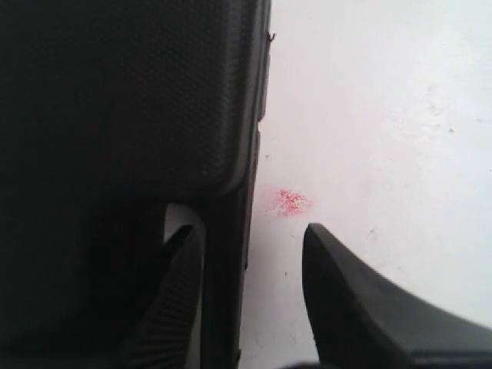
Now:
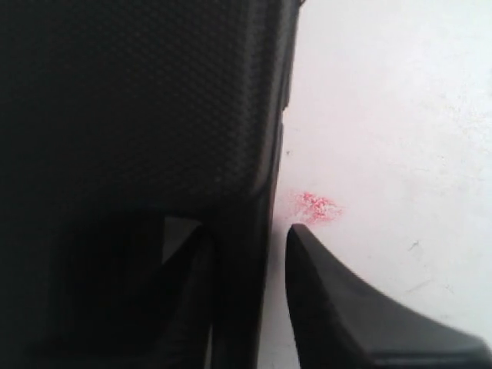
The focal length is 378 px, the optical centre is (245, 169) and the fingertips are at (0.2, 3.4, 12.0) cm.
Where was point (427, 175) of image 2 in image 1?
[379, 174]
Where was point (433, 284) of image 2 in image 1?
[388, 266]
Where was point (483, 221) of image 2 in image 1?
[426, 212]
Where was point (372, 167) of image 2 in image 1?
[335, 168]
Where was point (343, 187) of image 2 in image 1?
[312, 185]
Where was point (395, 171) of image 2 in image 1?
[354, 171]
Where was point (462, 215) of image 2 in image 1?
[408, 207]
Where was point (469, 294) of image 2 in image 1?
[418, 273]
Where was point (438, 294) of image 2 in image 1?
[392, 273]
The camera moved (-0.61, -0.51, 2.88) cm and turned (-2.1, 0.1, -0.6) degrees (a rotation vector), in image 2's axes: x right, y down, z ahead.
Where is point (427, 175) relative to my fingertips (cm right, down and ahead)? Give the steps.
Match in image 1: (379, 174)
Lens distortion: small
With the camera's turn undone = (379, 174) rotated by (2.1, -0.1, 0.6) degrees = (378, 162)
Shift in x = 378 - 427 = -49 px
Pixels from centre = 378 - 245 = 133 px
Depth = (focal length × move right - pixels from centre × move ahead) / shift = (378 × (-0.61) - 133 × 2.88) / (-49) = (-230.58 - 383.04) / (-49) = -613.62 / (-49) = 12.5 cm
Right of the camera = (x - centre x) × depth / focal length = (427 - 245) × 12.5 / 378 = 6.0 cm
Down from the camera = (y - centre y) × depth / focal length = (175 - 169) × 12.5 / 378 = 0.2 cm
From the fingertips = (right, down, depth) - fingertips = (6.0, 0.2, 12.5) - (0.2, 3.4, 12.0) = (5.8, -3.2, 0.5) cm
Would the fingertips close on that exact spot? no
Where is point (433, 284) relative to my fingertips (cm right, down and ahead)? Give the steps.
Match in image 1: (388, 266)
Lens distortion: small
With the camera's turn undone = (388, 266) rotated by (2.1, -0.1, 0.6) degrees = (385, 253)
Shift in x = 385 - 433 = -48 px
Pixels from centre = 385 - 245 = 140 px
Depth = (focal length × move right - pixels from centre × move ahead) / shift = (378 × (-0.61) - 140 × 2.88) / (-48) = (-230.58 - 403.2) / (-48) = -633.78 / (-48) = 13.2 cm
Right of the camera = (x - centre x) × depth / focal length = (433 - 245) × 13.2 / 378 = 6.6 cm
Down from the camera = (y - centre y) × depth / focal length = (284 - 169) × 13.2 / 378 = 4.0 cm
From the fingertips = (right, down, depth) - fingertips = (6.6, 4.0, 13.2) - (0.2, 3.4, 12.0) = (6.4, 0.6, 1.2) cm
Would the fingertips close on that exact spot? no
